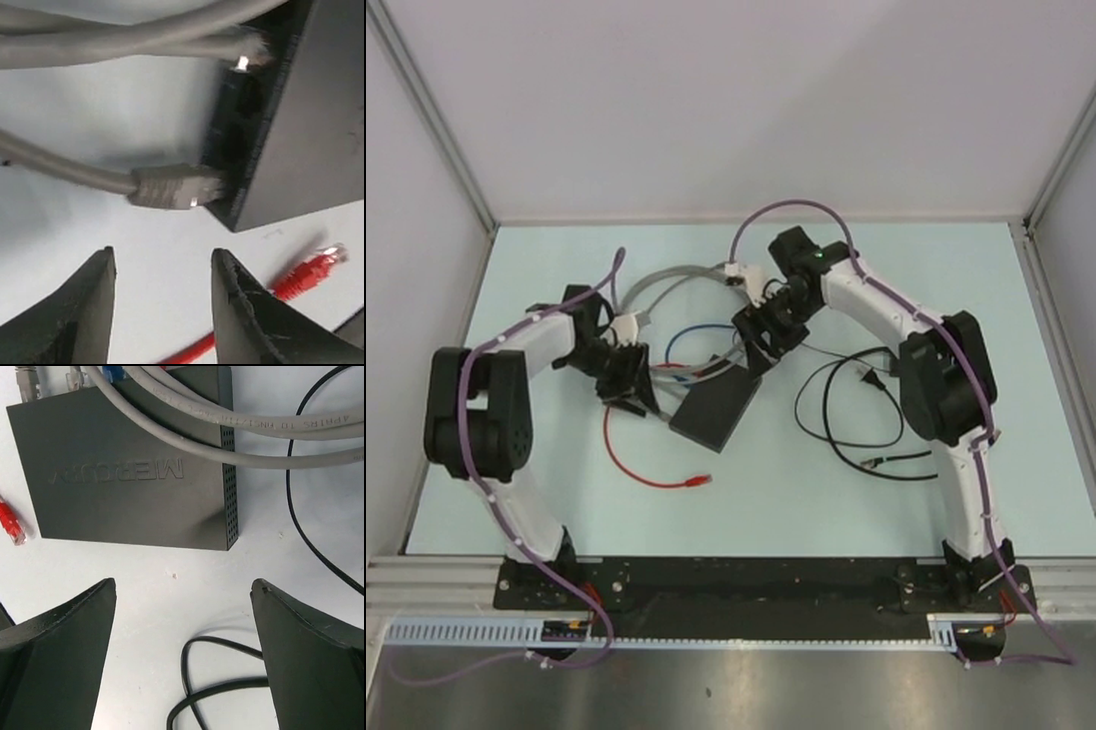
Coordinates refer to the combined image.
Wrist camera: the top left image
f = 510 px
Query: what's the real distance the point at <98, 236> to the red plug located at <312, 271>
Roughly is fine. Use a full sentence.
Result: The real-world distance between the point at <98, 236> and the red plug located at <312, 271> is approximately 134 millimetres.
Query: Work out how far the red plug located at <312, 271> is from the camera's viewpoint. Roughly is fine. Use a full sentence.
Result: The camera is separated from the red plug located at <312, 271> by 261 millimetres.
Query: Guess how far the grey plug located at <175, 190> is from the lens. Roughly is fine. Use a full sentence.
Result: The grey plug located at <175, 190> sits 157 millimetres from the camera.
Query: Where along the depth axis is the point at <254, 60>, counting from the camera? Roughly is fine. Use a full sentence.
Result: The point at <254, 60> is at a depth of 146 millimetres.
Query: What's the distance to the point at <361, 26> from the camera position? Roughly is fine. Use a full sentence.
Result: The image puts the point at <361, 26> at a depth of 155 millimetres.
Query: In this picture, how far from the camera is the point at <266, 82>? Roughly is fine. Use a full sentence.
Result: The camera's distance to the point at <266, 82> comes out to 151 millimetres.
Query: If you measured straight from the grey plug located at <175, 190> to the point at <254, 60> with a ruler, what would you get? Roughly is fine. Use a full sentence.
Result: The grey plug located at <175, 190> and the point at <254, 60> are 45 millimetres apart.
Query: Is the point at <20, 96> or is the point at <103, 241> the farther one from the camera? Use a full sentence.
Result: Between the point at <103, 241> and the point at <20, 96>, the one that lies farther from the camera is the point at <103, 241>.
